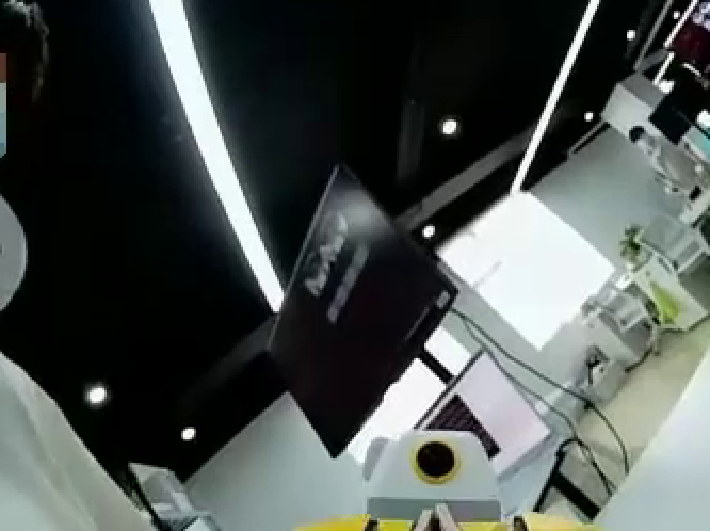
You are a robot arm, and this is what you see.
- depth check: the spot at (568, 227) vs the spot at (282, 493), which is farther
- The spot at (568, 227) is deeper.
- Which has the larger depth value, the spot at (700, 463) or the spot at (453, 506)?
- The spot at (700, 463) is the farther one.
- Please compare the spot at (480, 297) and the spot at (706, 54) and say which is nearer to the camera.
- The spot at (706, 54) is the nearer one.
- Report the depth value at the spot at (453, 476). In m, please. Round it.
- The depth is 0.2 metres.
- Distance of the spot at (700, 463) relative to the spot at (453, 476)? In m, please. Round it.
- Best guess: 0.4 metres.
- For the log: distance between the spot at (568, 227) and the spot at (480, 297)? In m, please. Round it.
- About 1.5 metres apart.
